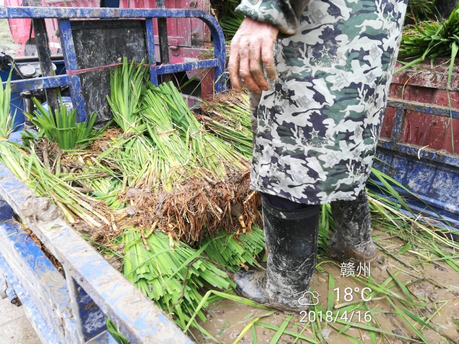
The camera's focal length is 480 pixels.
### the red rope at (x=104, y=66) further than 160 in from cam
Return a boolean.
False

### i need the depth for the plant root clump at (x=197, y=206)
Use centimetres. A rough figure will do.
About 151 cm

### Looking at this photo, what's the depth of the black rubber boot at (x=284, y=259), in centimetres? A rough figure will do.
About 142 cm

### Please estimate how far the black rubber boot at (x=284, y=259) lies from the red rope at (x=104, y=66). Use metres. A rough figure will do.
About 1.05 m

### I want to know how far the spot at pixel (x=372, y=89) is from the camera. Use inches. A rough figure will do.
About 48 in

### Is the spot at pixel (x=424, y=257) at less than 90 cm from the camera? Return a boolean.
False

